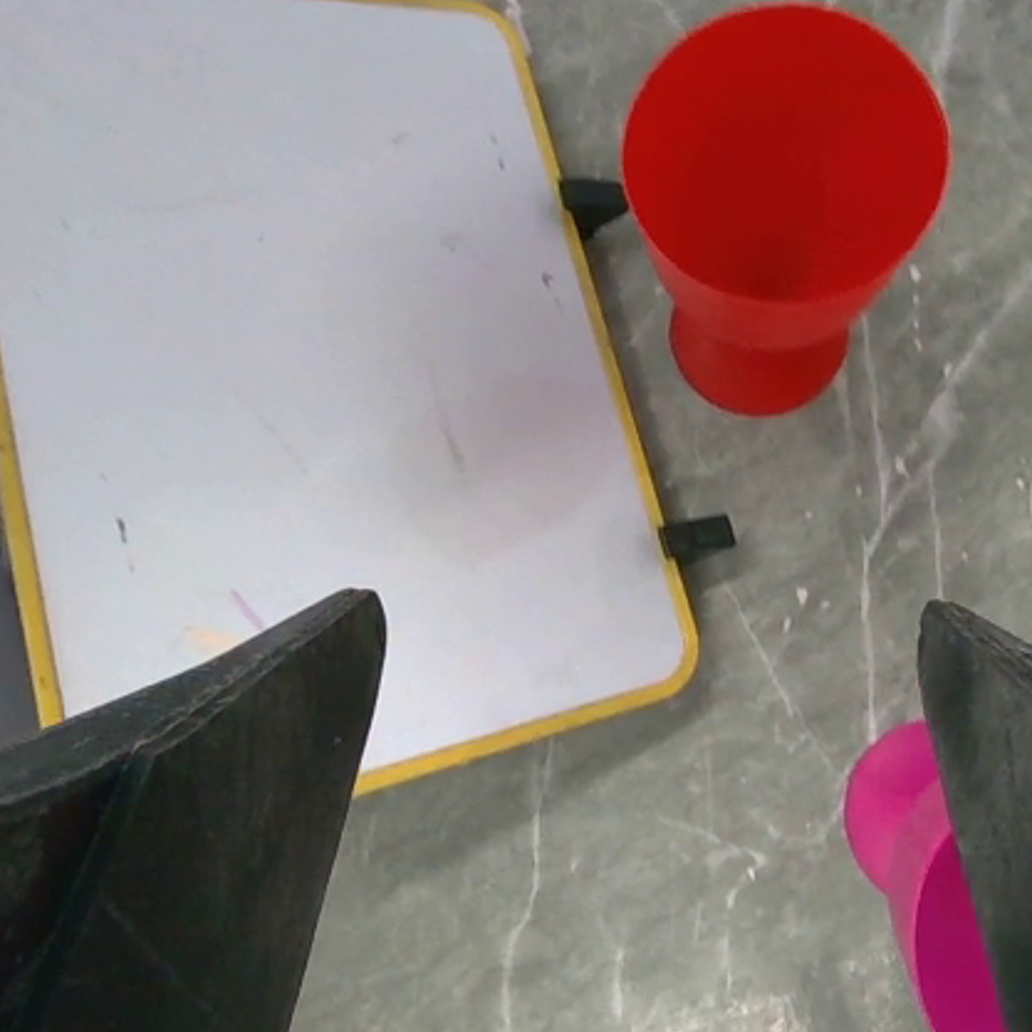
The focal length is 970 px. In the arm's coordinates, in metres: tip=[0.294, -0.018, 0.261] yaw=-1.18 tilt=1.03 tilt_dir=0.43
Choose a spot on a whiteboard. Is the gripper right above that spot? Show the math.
Whiteboard: at (290, 367)
Spot straight below the gripper: (704, 638)
Gap right in the image ≈ -0.137 m
Gap up in the image ≈ 0.089 m
Image right, in the arm's axes = (cos(yaw), sin(yaw)) = (cos(-1.18), sin(-1.18)) = (0.381, -0.925)
Image up, in the arm's axes = (-sin(yaw), cos(yaw)) = (0.925, 0.381)
Move = gap right × image right + gap up × image up = -0.137 × (0.381, -0.925) + 0.089 × (0.925, 0.381) = (0.030, 0.161) m
Goal = tip + move = (0.294, -0.018) + (0.030, 0.161) = (0.324, 0.143) m
Distance to move = √(0.030² + 0.161²) = 0.164 m
Lined up (within 0.02 m)? 0.164 ≥ 0.02, so no
